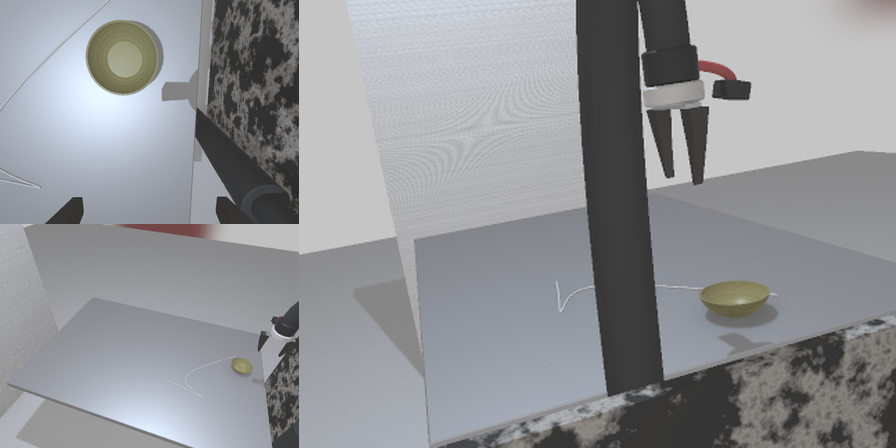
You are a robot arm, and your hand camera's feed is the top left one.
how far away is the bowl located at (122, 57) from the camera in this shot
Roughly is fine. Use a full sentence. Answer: Seen from the camera, the bowl located at (122, 57) lies at a depth of 12 inches.
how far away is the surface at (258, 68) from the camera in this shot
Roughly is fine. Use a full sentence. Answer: Seen from the camera, the surface at (258, 68) lies at a depth of 20 inches.
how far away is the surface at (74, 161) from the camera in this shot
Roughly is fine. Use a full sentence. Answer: Seen from the camera, the surface at (74, 161) lies at a depth of 14 inches.
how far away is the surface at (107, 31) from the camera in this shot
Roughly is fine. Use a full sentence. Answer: Seen from the camera, the surface at (107, 31) lies at a depth of 11 inches.
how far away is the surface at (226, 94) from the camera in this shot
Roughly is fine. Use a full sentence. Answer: Seen from the camera, the surface at (226, 94) lies at a depth of 29 inches.
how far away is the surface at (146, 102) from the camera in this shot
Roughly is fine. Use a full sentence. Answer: Seen from the camera, the surface at (146, 102) lies at a depth of 13 inches.
